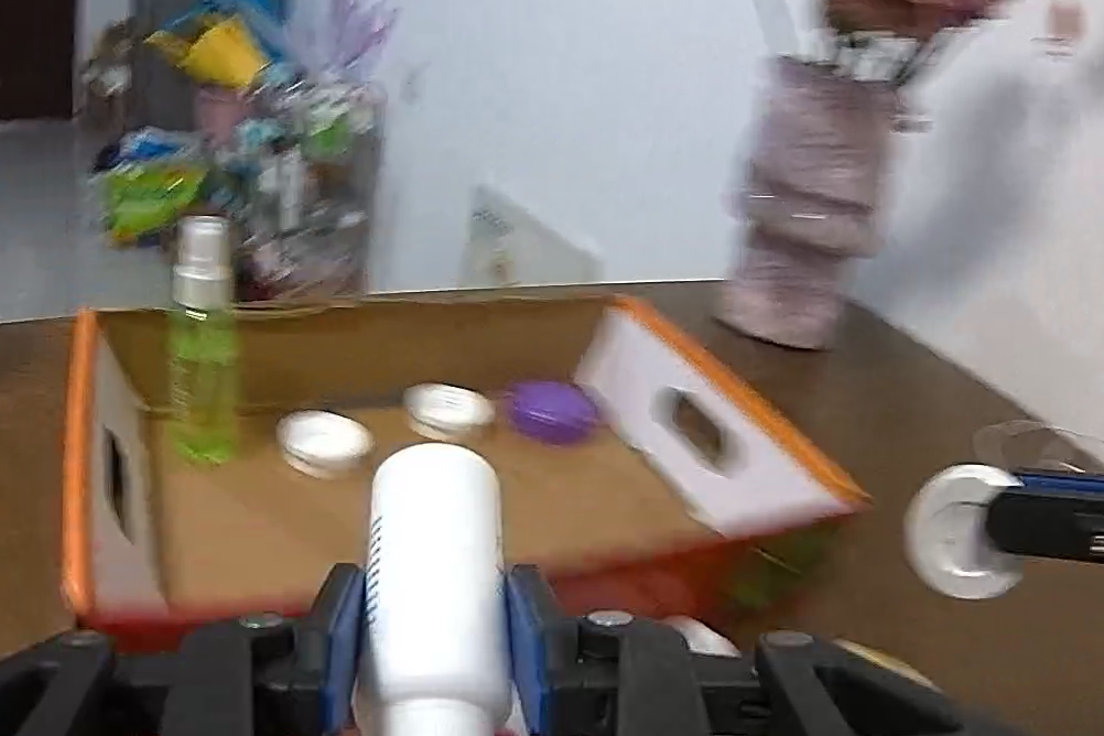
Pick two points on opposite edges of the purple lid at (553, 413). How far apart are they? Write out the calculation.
True size ≈ 5.6 cm
Opposite edges: (506, 413), (599, 413)
Size in the image = 599 - 506 = 93 px
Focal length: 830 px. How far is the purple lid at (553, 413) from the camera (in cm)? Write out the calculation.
Depth = focal length * true size / size in the image = 830 * 5.6 / 93 = 50.0 cm
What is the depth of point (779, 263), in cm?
64.6
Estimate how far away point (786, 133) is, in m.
0.600
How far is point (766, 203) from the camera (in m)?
0.631
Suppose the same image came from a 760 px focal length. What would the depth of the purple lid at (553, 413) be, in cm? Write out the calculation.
Depth = focal length * true size / size in the image = 760 * 5.6 / 93 = 45.8 cm
